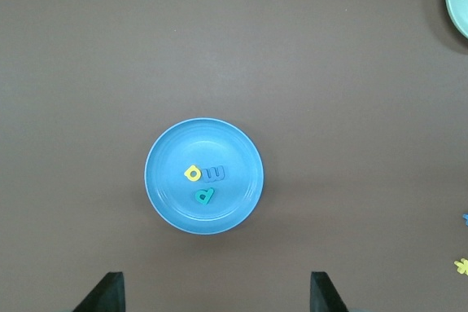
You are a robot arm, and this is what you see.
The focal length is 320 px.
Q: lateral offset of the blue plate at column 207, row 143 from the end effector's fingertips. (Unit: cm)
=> 4.2 cm left, more or less.
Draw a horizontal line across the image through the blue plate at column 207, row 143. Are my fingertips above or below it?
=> In the image, the fingertips are below the blue plate at column 207, row 143.
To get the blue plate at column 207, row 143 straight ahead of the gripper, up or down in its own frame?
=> Shift up.
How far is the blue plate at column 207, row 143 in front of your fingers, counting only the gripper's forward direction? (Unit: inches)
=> Roughly 14.9 in ahead of the tips.
